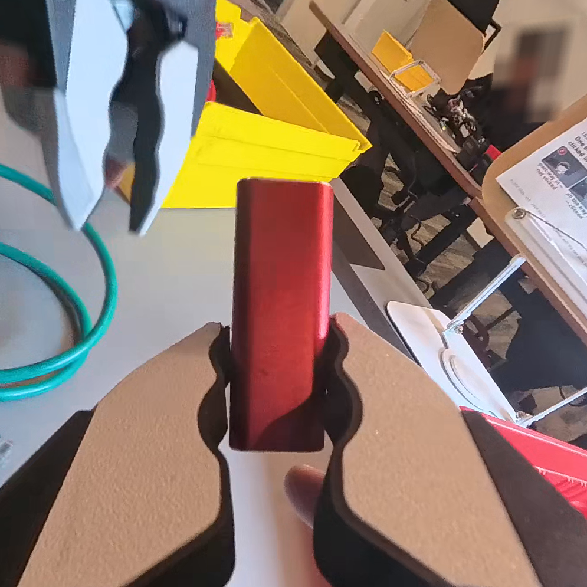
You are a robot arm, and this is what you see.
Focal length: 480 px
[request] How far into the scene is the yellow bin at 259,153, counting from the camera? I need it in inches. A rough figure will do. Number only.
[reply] 16
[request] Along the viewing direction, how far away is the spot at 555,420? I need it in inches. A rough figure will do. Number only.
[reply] 110
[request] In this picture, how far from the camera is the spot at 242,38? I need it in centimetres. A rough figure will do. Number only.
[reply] 61
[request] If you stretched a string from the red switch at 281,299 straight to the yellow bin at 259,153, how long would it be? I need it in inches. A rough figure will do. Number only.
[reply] 13
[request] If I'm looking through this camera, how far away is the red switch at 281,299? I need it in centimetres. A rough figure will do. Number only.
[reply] 11
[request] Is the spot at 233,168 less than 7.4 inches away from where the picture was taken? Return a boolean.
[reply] False
